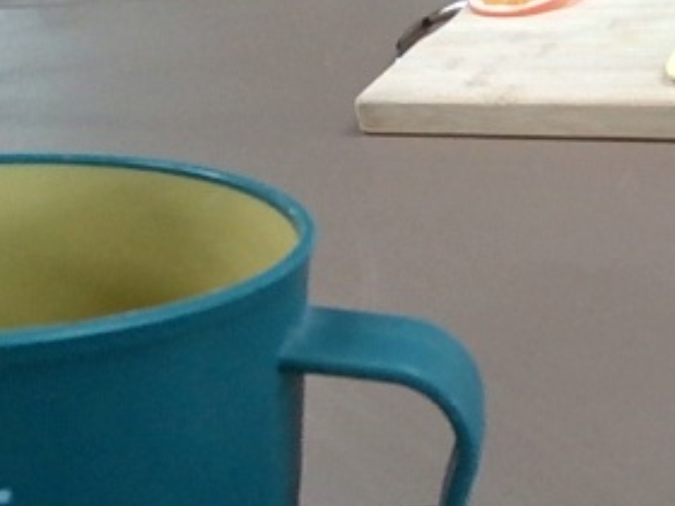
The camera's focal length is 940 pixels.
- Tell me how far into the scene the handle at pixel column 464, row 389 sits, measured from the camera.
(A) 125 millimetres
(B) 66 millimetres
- (A) 125 millimetres
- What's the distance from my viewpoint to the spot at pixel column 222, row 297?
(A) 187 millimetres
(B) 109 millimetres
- (B) 109 millimetres
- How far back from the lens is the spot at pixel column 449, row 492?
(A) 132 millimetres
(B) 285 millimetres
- (A) 132 millimetres
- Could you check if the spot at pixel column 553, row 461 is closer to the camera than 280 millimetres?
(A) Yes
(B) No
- (A) Yes
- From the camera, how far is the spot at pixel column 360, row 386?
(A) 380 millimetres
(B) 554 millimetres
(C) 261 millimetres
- (C) 261 millimetres
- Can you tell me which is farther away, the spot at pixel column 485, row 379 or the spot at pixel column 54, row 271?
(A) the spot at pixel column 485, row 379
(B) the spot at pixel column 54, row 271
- (A) the spot at pixel column 485, row 379
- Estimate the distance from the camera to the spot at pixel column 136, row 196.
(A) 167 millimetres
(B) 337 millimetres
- (A) 167 millimetres
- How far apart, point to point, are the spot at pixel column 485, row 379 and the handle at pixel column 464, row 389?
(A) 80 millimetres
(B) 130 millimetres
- (B) 130 millimetres
